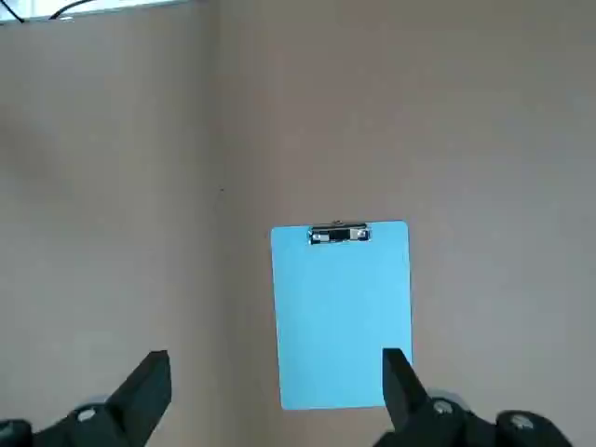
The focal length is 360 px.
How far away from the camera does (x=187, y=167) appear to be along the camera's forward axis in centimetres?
58.3

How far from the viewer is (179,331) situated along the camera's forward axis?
23.57 inches

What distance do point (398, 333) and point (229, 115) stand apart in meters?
0.45

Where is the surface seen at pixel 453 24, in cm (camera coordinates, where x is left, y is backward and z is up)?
(-24.3, -56.4, 31.7)

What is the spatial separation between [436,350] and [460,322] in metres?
0.06

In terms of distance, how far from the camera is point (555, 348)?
593mm

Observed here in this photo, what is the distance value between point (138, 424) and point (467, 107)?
0.61 m

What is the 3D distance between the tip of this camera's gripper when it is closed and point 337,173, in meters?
0.45

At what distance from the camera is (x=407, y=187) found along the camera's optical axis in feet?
1.91

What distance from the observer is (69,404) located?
60.8 cm

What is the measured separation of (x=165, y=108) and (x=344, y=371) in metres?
0.52

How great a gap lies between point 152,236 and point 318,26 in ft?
1.41

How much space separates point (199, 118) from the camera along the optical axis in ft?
1.90

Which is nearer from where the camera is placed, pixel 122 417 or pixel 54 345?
pixel 122 417

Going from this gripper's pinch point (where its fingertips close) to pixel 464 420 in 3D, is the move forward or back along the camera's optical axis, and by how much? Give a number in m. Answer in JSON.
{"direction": "back", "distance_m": 0.064}

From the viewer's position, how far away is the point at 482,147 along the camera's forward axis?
575mm

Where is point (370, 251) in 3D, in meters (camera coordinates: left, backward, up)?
(-0.115, -0.587, -0.044)

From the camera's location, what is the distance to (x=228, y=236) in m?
0.59

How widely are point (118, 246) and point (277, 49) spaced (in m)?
0.41

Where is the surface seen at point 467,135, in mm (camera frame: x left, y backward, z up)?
(-270, -574, 144)

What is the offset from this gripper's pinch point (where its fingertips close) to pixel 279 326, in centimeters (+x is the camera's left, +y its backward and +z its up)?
(2.4, -44.1, -11.3)

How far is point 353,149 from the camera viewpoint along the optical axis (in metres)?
0.58

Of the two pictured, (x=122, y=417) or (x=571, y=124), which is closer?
(x=122, y=417)

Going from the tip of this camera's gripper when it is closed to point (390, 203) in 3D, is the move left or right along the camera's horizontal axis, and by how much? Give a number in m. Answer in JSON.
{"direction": "right", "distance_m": 0.156}
